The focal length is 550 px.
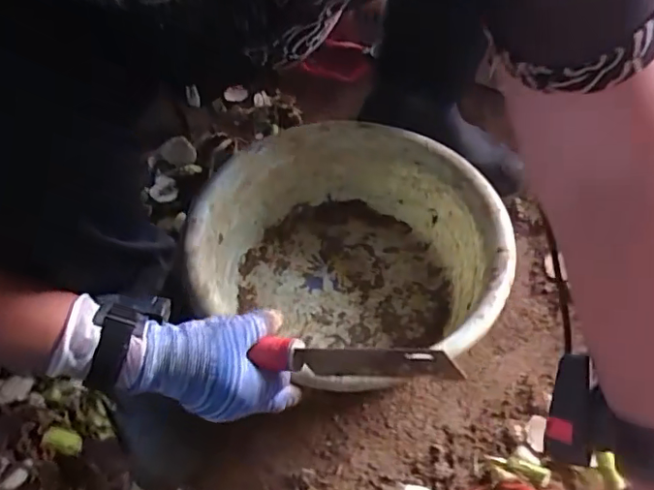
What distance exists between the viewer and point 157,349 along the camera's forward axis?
1.365ft

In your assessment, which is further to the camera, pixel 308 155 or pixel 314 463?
pixel 308 155

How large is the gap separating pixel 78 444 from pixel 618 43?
0.51 m

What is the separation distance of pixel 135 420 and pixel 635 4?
505 millimetres

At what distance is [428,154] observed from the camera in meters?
0.67

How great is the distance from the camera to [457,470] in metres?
0.57

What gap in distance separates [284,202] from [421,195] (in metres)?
0.18

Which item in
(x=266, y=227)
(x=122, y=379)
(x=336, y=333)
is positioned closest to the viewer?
(x=122, y=379)

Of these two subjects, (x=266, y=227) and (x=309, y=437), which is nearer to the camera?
(x=309, y=437)

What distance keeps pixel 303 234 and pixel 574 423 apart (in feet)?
1.44

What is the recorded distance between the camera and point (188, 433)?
21.33 inches

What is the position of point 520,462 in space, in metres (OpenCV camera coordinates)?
(0.200, 0.225, 0.567)

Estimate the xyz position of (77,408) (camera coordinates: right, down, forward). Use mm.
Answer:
(-230, 151, 517)

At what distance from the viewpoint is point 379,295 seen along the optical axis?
0.67 meters

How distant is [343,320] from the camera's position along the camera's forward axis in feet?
2.14

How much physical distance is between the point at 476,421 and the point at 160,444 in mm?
328

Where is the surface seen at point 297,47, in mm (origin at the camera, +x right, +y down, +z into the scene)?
(-20, -136, 383)

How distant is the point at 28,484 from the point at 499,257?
47.4 cm

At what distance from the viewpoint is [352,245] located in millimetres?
716

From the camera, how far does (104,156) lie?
47.3cm

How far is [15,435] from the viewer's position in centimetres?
48.3

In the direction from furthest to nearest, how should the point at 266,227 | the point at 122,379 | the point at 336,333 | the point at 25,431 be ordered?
the point at 266,227 > the point at 336,333 > the point at 25,431 > the point at 122,379

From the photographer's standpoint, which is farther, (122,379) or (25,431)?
(25,431)
